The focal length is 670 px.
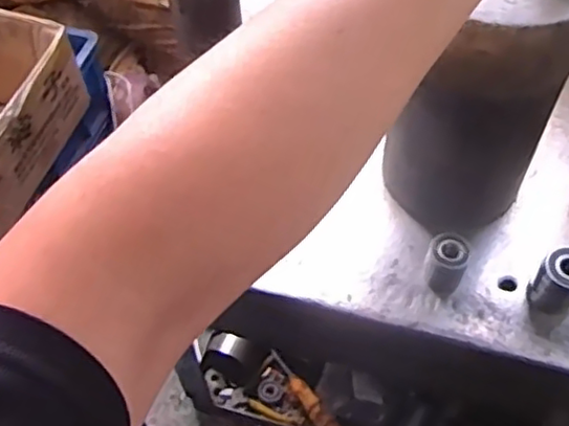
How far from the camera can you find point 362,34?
276 mm

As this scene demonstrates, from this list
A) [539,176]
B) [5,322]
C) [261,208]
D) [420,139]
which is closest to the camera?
[5,322]

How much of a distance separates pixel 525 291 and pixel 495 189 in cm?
9.2

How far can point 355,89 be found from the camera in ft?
0.901

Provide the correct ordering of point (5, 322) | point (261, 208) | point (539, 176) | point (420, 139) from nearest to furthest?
point (5, 322), point (261, 208), point (420, 139), point (539, 176)

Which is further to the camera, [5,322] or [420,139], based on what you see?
[420,139]

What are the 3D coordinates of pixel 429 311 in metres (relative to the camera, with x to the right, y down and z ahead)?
(0.125, 0.084, 0.600)

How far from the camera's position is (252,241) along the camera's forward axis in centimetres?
27.0

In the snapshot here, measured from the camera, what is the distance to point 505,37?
437 millimetres

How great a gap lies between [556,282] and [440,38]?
0.325 meters

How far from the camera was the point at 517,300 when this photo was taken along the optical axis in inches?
23.93

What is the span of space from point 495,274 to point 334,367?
352 millimetres

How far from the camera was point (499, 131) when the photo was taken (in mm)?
532

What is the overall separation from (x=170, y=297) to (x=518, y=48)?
306 mm

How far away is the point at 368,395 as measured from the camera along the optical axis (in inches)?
36.40

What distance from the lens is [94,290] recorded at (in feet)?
0.768

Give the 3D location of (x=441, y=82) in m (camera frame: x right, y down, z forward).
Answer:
(0.117, -0.098, 0.499)

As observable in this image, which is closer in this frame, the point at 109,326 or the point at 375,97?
the point at 109,326

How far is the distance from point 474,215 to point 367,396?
383 mm

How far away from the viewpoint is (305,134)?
0.862 ft

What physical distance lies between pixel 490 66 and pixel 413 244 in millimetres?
211

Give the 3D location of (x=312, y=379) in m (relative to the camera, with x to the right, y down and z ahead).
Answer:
(0.039, 0.232, 0.977)

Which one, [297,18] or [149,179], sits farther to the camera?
[297,18]
